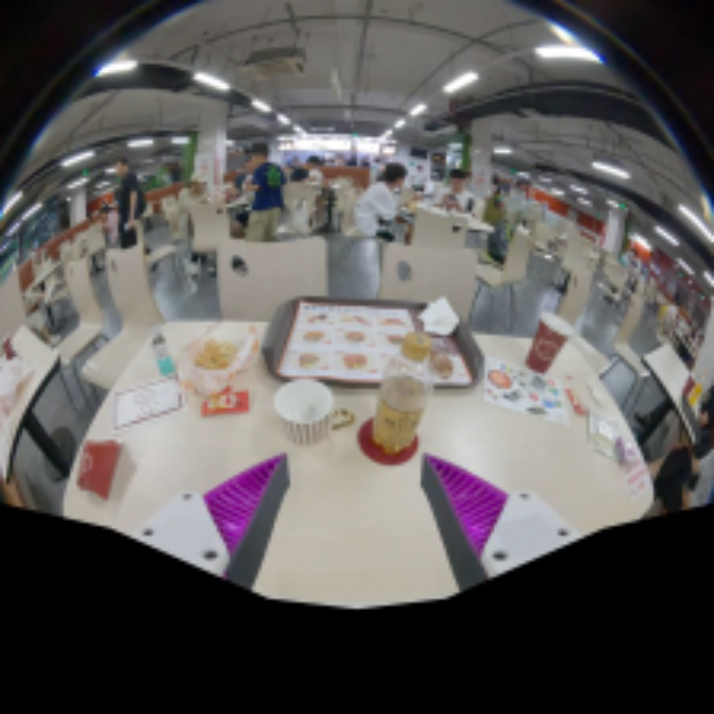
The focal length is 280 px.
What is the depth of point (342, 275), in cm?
292.3
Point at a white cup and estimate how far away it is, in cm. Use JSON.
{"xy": [307, 406], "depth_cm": 40.0}
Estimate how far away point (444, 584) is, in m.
0.226
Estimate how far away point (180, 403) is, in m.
0.404
